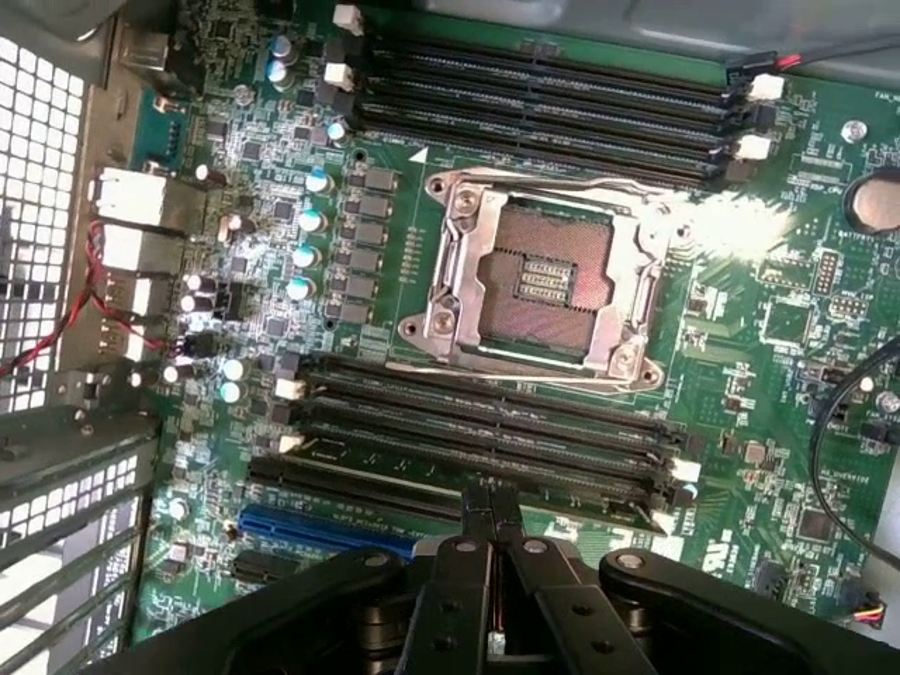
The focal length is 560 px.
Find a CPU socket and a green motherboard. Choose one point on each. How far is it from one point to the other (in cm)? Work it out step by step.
CPU socket: pixel (549, 267), depth ≈ 20.9 cm
Green motherboard: pixel (779, 296), depth ≈ 20.4 cm
Offset across the image ≈ 8.6 cm
Depth offset = 20.9 - 20.4 = 0.5 cm
Total distance = sqrt(offset across the image^2 + depth offset^2) = sqrt(8.6^2 + 0.5^2) = 8.6 cm
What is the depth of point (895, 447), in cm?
20.4
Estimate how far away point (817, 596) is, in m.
0.21
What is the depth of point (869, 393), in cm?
20.2
